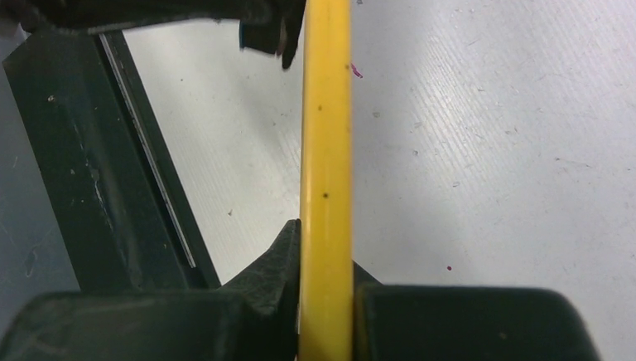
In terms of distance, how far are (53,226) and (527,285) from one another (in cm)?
47.2

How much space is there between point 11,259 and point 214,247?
0.291 meters

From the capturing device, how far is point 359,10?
11.63 inches

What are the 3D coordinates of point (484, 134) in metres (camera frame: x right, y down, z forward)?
(0.121, -0.033, 0.264)

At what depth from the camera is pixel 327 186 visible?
0.073 m

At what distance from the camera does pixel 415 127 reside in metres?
0.279

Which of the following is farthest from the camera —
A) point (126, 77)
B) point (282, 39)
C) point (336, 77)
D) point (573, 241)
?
point (126, 77)

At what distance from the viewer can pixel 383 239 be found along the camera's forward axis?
28.4cm

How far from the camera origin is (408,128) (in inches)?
11.05

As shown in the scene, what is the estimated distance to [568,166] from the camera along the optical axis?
247 mm

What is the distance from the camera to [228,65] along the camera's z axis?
0.333 meters

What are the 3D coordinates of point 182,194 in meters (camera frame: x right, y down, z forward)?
(-0.132, 0.014, 0.347)

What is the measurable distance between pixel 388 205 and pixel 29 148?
41.9 centimetres

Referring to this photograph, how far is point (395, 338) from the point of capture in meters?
0.033

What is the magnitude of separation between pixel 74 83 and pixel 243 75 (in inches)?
8.32

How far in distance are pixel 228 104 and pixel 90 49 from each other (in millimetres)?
187

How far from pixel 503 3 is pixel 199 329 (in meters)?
0.306

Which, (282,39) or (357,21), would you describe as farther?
(357,21)

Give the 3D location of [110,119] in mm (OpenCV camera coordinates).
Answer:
(-219, -65, 375)

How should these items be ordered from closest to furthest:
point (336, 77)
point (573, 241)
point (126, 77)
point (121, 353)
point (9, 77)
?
point (121, 353) < point (336, 77) < point (573, 241) < point (126, 77) < point (9, 77)

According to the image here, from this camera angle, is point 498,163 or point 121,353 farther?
point 498,163

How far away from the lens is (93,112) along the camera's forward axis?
38.1 centimetres

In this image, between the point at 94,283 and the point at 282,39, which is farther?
the point at 94,283
